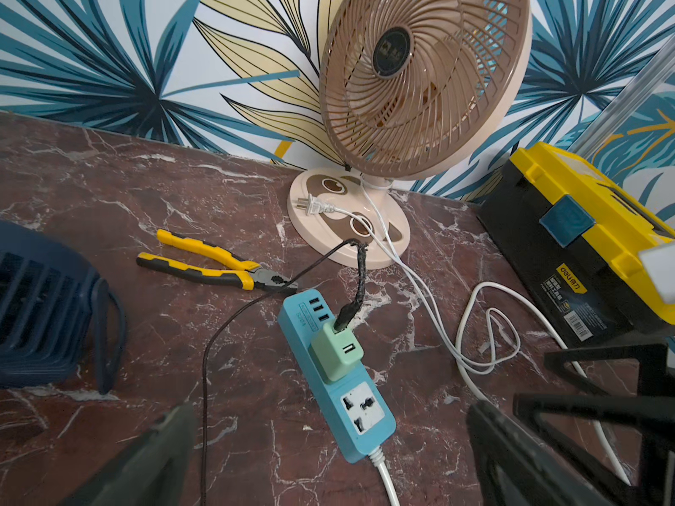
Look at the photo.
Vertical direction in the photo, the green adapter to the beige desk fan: up.
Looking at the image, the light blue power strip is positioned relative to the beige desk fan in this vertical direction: down.
